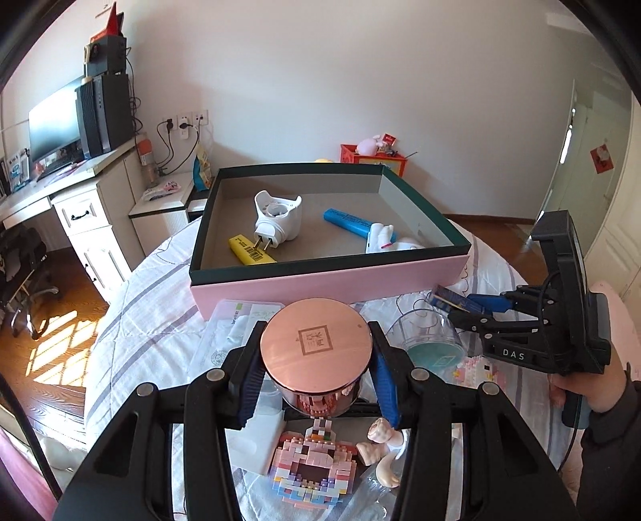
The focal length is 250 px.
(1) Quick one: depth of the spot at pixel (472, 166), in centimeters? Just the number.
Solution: 155.5
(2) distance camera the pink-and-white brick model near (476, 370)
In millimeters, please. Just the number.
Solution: 157
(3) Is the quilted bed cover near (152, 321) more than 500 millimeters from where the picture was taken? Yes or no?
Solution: No.
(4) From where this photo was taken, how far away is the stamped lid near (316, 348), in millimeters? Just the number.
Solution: 94
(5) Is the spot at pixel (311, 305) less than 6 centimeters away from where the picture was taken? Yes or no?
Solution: No.
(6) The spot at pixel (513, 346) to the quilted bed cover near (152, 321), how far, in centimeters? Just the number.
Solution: 31.4
